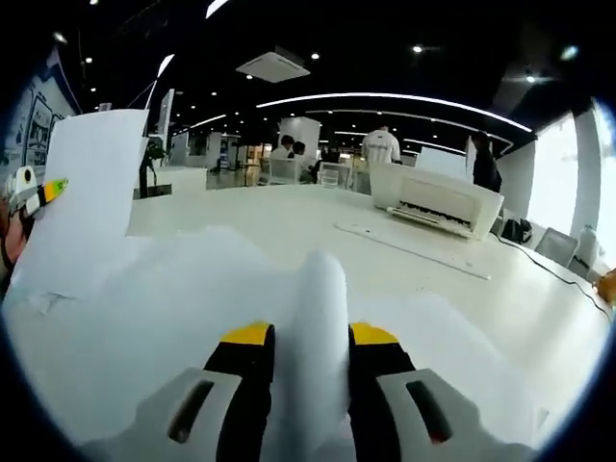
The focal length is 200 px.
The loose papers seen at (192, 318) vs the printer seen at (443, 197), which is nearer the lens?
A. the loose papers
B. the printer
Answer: A
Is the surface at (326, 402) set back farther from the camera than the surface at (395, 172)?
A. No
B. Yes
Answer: A
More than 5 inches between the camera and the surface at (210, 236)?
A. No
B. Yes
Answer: B
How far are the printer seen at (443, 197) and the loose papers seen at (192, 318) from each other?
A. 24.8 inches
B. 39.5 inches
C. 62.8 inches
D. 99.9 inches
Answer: A
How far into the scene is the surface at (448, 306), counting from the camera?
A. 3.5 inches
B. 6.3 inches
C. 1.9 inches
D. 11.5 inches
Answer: B
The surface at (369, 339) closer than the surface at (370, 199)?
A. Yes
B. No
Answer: A
